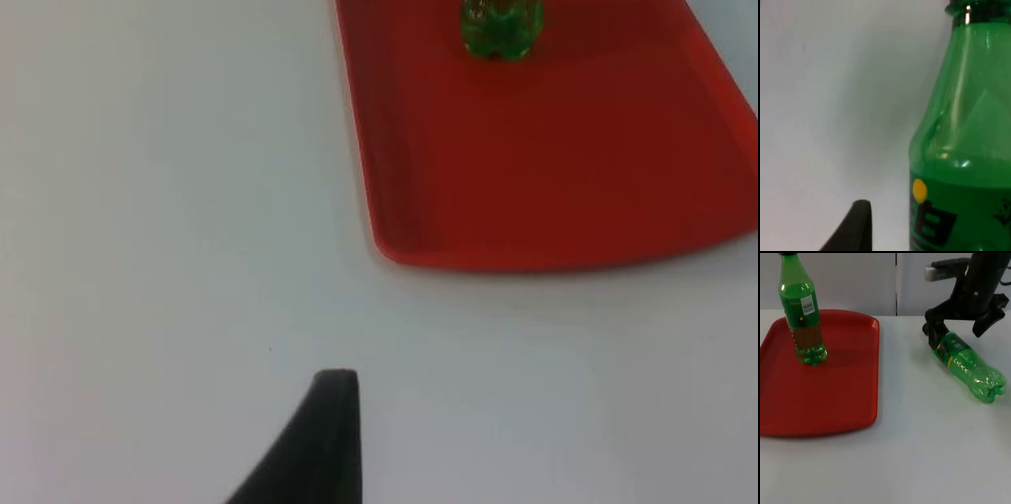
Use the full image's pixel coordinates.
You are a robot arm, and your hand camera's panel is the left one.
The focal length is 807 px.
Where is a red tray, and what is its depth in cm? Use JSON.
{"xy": [587, 187], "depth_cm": 50.6}
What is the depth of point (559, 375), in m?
0.428
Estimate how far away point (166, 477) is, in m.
0.400
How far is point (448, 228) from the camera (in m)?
0.489
